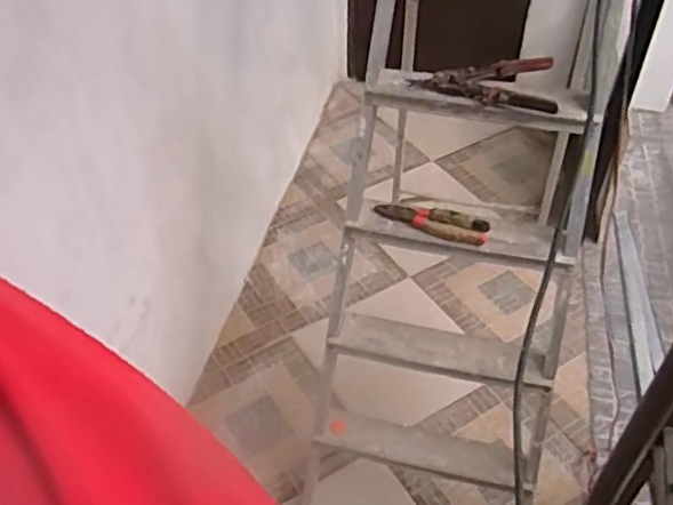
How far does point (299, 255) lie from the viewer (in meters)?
2.200

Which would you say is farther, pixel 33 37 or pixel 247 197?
pixel 247 197

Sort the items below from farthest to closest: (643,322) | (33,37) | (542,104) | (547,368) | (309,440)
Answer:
1. (643,322)
2. (309,440)
3. (547,368)
4. (542,104)
5. (33,37)

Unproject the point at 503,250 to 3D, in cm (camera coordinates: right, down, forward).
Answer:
(29.1, -0.3, 119.1)

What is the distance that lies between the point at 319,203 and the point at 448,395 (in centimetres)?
89.1

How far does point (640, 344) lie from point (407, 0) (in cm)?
114.1

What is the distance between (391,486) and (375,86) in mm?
847

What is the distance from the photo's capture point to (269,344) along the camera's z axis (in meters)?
1.950

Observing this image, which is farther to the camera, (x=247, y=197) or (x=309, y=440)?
(x=247, y=197)

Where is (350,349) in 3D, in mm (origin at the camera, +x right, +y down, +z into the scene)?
(27, 189, 1338)

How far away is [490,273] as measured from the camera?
2071 mm

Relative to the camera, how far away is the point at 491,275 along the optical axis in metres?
2.070

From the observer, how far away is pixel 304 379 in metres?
1.841

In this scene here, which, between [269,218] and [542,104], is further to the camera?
[269,218]

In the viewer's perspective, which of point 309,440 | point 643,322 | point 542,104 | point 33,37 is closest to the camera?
point 33,37

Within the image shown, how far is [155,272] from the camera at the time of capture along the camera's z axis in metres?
1.484

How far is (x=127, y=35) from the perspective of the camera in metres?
1.140

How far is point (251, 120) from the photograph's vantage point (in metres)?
2.320

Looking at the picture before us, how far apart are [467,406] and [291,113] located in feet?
4.416

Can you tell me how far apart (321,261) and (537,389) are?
3.340 ft

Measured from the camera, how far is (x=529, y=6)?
2654mm

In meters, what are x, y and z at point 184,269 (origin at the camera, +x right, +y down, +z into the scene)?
(-0.353, 0.038, 1.584)

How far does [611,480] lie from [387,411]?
0.574 metres
